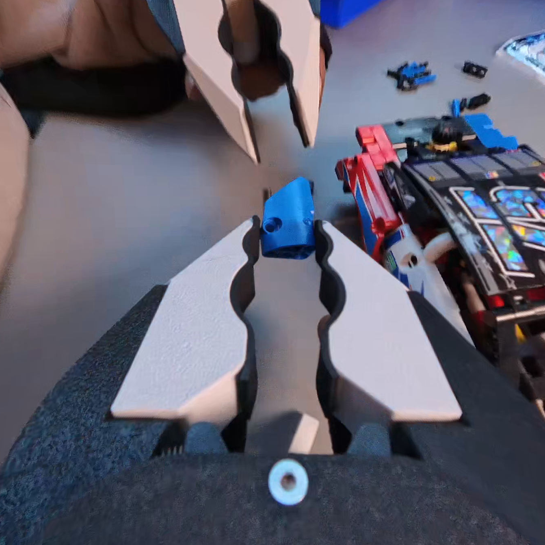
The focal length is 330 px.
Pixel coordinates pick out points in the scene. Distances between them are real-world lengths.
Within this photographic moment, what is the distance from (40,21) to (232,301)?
13.68 inches

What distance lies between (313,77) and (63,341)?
197mm

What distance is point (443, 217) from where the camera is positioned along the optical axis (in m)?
0.140

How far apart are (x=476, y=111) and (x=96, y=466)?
1.156ft

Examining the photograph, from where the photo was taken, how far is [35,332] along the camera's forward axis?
0.649 feet

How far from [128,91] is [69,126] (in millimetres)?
59

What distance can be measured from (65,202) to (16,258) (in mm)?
50

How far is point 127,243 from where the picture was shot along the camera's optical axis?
0.736 ft

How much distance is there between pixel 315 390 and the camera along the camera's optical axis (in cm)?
17.4

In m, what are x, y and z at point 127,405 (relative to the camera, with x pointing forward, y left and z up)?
(0.067, 0.028, -0.026)

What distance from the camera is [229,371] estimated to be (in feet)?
0.236

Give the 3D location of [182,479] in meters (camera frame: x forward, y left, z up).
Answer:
(0.053, 0.013, -0.031)

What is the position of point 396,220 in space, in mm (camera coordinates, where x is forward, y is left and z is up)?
(165, -65, 27)

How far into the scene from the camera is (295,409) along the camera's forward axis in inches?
6.70

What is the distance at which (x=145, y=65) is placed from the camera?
0.303 m

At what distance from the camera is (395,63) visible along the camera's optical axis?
31.5 centimetres

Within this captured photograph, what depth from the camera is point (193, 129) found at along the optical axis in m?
0.278
